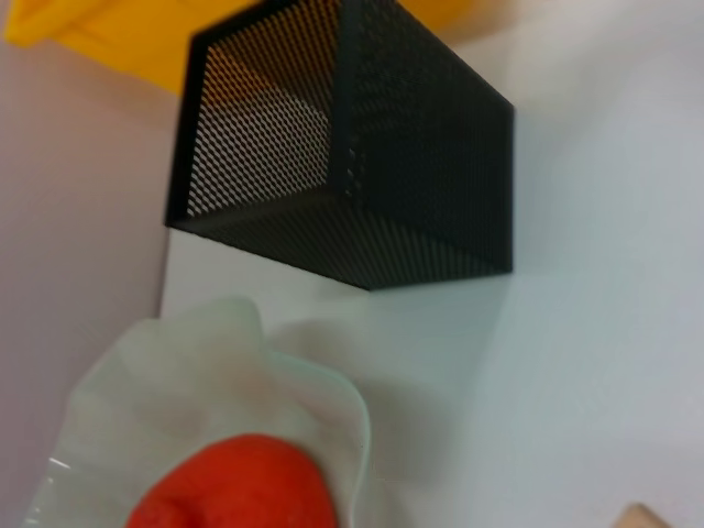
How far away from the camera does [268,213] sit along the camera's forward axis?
0.640 feet

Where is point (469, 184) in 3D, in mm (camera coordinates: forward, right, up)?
(233, 43, 29)

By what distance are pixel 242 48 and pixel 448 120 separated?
7.7 centimetres

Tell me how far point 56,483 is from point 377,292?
0.18 m

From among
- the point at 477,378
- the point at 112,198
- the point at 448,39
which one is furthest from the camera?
the point at 112,198

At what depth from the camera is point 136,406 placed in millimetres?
323

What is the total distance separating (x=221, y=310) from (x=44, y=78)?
0.590ft

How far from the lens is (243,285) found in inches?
13.88

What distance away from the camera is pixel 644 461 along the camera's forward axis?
0.21m

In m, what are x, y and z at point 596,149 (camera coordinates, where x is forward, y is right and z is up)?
(0.245, 0.091, 0.043)

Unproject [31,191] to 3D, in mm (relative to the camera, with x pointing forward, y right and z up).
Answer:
(343, -159, 38)

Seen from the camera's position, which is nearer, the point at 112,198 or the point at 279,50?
the point at 279,50

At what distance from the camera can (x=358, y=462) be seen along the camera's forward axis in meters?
0.28

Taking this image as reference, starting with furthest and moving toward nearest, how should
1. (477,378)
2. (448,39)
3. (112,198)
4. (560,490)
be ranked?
(112,198) > (448,39) > (477,378) > (560,490)

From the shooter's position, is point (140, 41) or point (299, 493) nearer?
point (299, 493)

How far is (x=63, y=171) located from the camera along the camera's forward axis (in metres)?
0.36

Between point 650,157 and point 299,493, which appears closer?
point 650,157

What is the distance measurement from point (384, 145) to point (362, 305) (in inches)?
4.53

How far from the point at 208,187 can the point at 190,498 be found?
120 mm

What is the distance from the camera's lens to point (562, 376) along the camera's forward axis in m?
0.23

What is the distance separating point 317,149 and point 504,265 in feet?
0.29

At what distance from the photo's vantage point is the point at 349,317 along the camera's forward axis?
301 mm

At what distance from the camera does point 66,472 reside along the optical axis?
330mm
